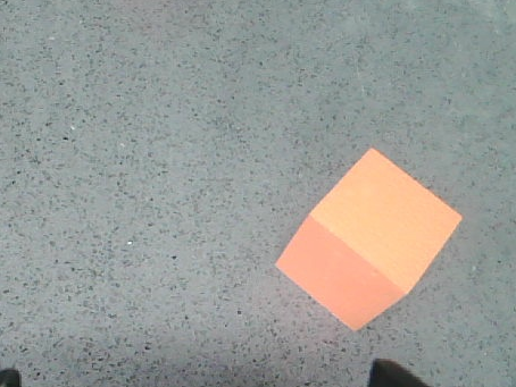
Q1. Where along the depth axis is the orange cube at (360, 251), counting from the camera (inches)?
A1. That's 10.7 inches.

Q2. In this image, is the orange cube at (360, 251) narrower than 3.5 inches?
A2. Yes.

